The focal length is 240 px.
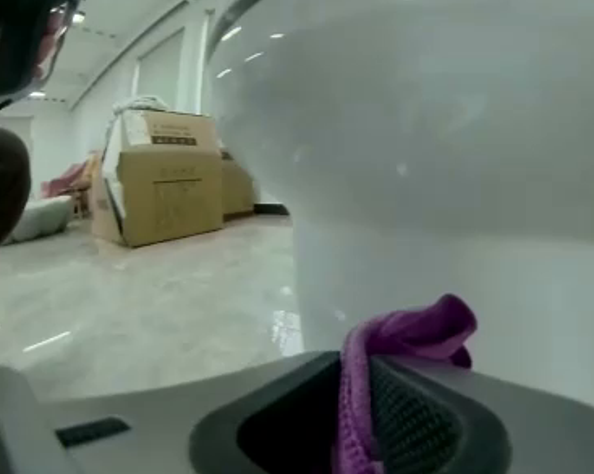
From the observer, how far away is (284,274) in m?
0.71

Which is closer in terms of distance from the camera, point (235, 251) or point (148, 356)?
point (148, 356)

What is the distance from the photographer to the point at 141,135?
41.92 inches

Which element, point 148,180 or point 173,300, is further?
point 148,180

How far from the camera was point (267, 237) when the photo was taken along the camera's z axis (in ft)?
4.03

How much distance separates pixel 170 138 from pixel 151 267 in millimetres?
703

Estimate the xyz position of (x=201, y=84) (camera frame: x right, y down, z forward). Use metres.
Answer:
(-1.186, -1.751, 2.612)

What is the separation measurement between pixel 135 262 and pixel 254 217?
1150 millimetres

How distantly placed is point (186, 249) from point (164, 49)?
142.02 inches

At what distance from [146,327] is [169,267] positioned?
39.6 centimetres

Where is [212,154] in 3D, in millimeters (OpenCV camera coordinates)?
(-491, -464, 1372)

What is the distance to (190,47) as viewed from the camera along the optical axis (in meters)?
2.54

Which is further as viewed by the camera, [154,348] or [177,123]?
[177,123]

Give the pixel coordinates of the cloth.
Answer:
(400, 338)

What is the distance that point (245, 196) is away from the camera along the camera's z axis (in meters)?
1.94

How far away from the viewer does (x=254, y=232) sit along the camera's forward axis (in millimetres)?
1373

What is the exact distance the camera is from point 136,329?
0.45 meters

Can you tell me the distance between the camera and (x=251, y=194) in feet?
6.53
